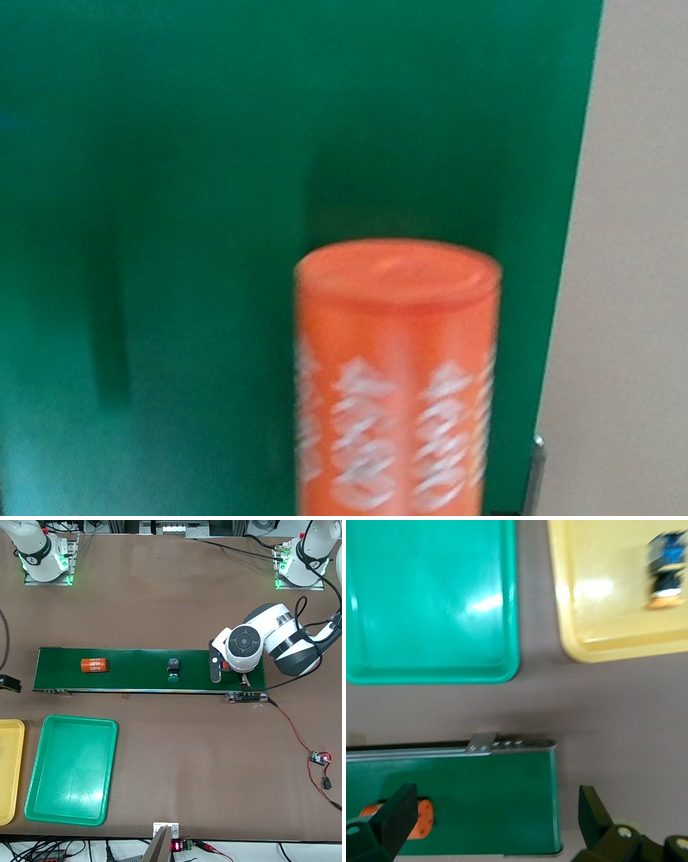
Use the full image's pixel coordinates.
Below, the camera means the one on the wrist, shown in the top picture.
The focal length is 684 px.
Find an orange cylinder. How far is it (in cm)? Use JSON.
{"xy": [396, 425], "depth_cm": 14.7}
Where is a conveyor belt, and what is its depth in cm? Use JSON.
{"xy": [206, 106], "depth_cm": 15.5}
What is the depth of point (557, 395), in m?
0.291
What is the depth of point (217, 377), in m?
0.176
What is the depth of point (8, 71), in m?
0.144
